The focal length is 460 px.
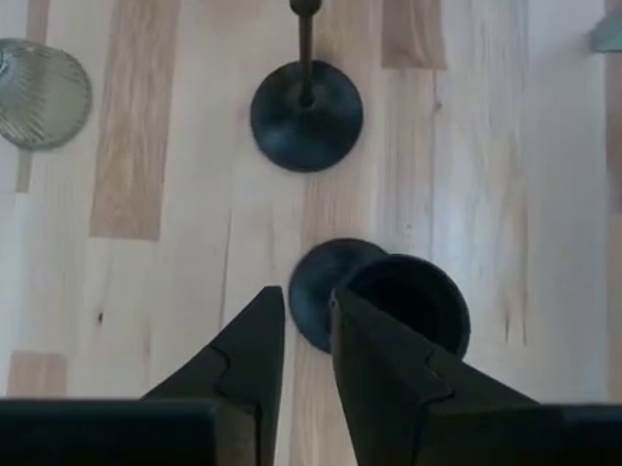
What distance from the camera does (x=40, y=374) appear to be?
258 millimetres

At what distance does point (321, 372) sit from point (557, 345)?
0.423 ft

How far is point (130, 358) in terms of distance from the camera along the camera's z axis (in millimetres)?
260

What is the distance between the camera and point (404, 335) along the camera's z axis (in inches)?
3.12

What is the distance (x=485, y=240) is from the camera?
0.881 feet

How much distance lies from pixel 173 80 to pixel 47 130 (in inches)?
3.22

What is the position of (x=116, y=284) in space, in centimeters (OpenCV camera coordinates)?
(-11.4, 3.0, 26.2)

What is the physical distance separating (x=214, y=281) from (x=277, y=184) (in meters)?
0.067

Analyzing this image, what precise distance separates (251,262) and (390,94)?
0.126 metres

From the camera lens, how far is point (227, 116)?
26.9 cm

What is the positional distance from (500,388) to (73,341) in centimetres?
25.9

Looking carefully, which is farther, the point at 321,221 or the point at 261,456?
the point at 321,221

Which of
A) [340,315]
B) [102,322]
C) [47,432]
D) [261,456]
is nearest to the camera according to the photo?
[47,432]

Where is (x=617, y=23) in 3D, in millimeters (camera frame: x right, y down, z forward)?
(167, -115, 269)

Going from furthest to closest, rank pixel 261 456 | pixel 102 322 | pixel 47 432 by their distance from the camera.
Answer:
pixel 102 322
pixel 261 456
pixel 47 432

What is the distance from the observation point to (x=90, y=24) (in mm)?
270

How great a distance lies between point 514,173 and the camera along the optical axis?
0.271m

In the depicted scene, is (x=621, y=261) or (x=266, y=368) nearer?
(x=266, y=368)

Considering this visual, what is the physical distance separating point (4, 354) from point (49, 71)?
169mm

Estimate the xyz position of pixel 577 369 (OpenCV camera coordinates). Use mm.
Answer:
(143, 74, 266)

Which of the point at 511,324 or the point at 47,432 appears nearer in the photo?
the point at 47,432

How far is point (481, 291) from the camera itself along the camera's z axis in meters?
0.267

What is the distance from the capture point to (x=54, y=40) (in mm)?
269
